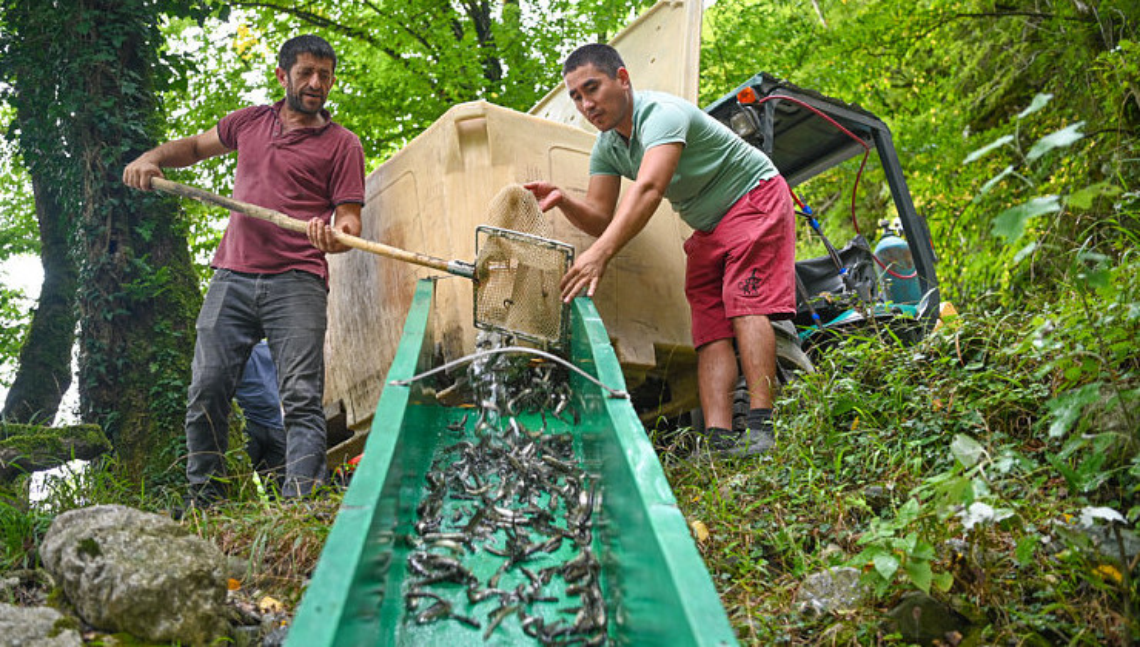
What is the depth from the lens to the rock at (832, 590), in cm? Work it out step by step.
Opposite edges: (796, 594), (867, 588)
Real size across the view ≈ 21.2 cm
Size in the image = √((867 − 796)² + (594 − 588)²) = 71 px
Focal length ≈ 900 px
Distance from the camera = focal length × real size / size in the image = 900 × 21.2 / 71 = 268.7 cm
